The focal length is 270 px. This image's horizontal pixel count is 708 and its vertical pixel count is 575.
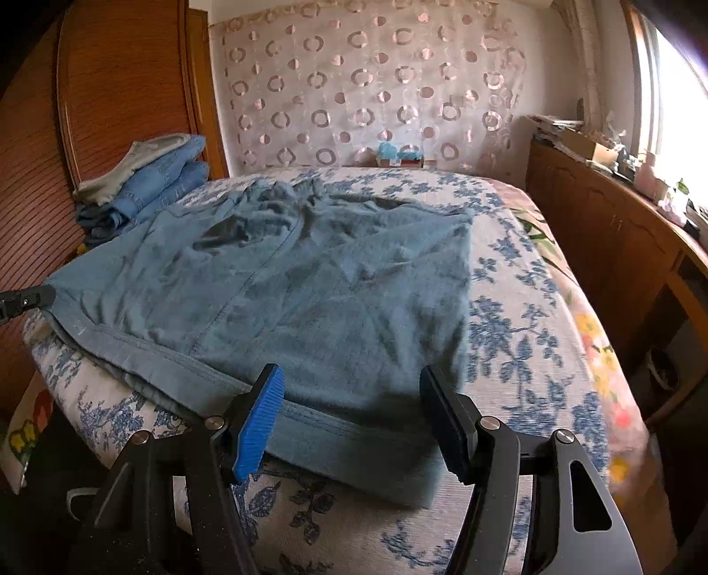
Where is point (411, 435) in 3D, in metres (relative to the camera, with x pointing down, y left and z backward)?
(0.064, -0.030, -0.125)

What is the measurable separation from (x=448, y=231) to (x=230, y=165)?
2.396 metres

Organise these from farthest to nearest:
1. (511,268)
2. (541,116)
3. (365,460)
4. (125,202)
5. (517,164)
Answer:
(517,164), (541,116), (125,202), (511,268), (365,460)

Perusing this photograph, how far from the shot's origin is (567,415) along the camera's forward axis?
122 mm

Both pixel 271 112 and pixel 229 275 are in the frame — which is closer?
pixel 229 275

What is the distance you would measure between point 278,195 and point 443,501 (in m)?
0.392

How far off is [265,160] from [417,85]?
1.325m

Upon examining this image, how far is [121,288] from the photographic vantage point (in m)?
0.245

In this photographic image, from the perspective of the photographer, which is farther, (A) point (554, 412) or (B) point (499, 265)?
(B) point (499, 265)

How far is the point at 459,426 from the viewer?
0.077m

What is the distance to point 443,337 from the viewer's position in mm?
172

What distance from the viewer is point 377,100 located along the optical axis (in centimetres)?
155.4

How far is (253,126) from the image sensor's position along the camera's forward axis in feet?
5.878

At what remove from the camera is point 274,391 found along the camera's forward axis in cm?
10.7

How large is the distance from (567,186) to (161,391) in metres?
1.826

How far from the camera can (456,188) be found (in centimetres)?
38.9

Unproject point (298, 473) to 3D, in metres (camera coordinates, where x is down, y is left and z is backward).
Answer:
(0.082, 0.025, -0.118)

